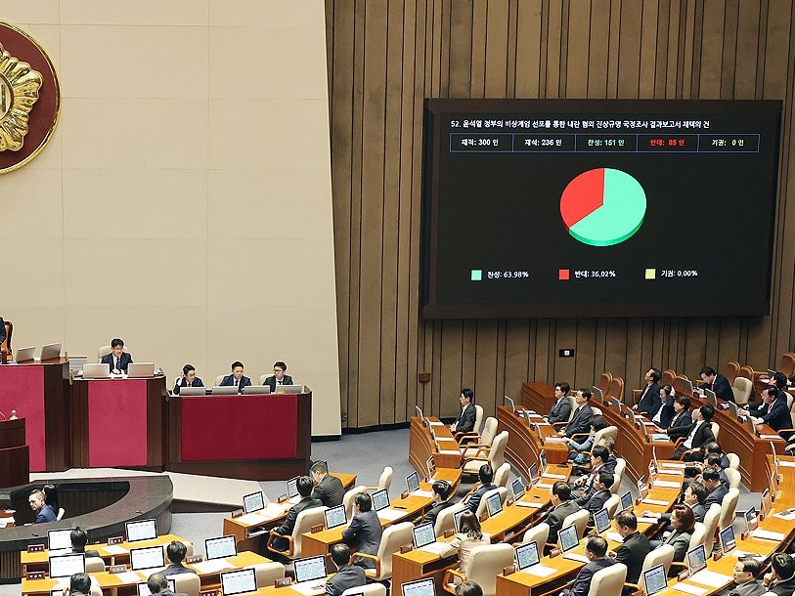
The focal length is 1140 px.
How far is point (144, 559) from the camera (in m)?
9.34
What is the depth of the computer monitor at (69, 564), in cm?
910.9
